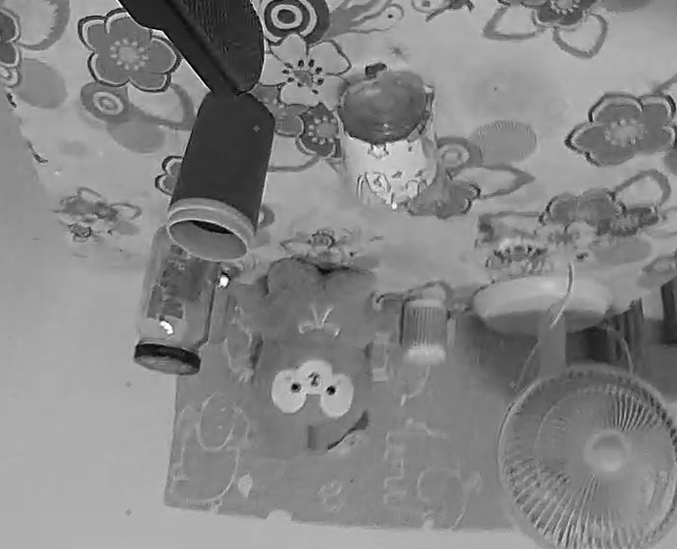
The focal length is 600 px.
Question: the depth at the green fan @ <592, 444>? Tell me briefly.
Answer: Close to 53.5 cm.

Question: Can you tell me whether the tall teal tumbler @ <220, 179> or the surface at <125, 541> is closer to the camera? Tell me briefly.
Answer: The tall teal tumbler @ <220, 179> is closer to the camera.

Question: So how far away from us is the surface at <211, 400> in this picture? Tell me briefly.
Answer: That's 71.3 cm.

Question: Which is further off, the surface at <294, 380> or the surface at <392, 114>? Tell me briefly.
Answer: The surface at <294, 380>, I'd say.

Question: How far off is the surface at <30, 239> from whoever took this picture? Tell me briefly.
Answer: I'd estimate 74.0 cm.

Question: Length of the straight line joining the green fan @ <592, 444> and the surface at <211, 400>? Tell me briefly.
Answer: Estimated: 43.8 cm.

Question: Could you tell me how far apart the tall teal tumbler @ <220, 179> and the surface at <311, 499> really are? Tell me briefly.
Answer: Just about 44.5 cm.

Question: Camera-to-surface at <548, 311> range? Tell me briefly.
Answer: It's about 69.1 cm away.

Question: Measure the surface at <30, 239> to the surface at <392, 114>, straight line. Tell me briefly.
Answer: About 58.9 cm.

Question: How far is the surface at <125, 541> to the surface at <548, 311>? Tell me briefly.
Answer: It's about 58.4 cm.

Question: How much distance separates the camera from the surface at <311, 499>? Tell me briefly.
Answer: It's roughly 68.9 cm from the lens.

